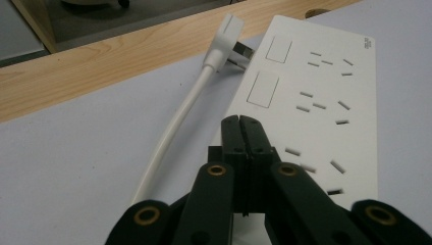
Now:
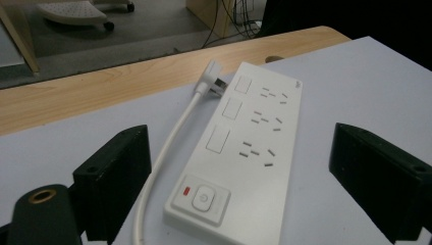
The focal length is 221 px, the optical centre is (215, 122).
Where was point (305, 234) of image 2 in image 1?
out of view
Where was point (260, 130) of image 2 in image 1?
[313, 124]
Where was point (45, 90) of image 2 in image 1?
[10, 76]
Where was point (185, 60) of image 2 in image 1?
[195, 24]
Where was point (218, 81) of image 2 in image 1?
[239, 45]
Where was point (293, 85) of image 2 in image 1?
[361, 44]
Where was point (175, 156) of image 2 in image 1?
[174, 170]
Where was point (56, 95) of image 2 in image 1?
[24, 82]
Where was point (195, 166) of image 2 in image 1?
hidden
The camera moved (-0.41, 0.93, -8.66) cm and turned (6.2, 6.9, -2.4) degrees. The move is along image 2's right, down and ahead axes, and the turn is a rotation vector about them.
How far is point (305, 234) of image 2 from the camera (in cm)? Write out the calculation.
Same point in image 1: out of view, so can't triangulate
Estimated depth ≈ 18.2 cm
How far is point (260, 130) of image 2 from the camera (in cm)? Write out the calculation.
Same point in image 1: (313, 124)
Lens distortion: small
Corrected for the turn = (313, 124) rotated by (-6.2, -6.9, 2.4) degrees = (283, 151)
Shift in x = 283 - 260 = 23 px
Pixels from centre = 283 - 215 = 68 px
Depth = (focal length · move right - pixels from centre · move ahead) / shift = (221 · (-0.41) - 68 · (-8.66)) / 23 = (-90.61 - (-588.88)) / 23 = 498.27 / 23 = 21.7 cm
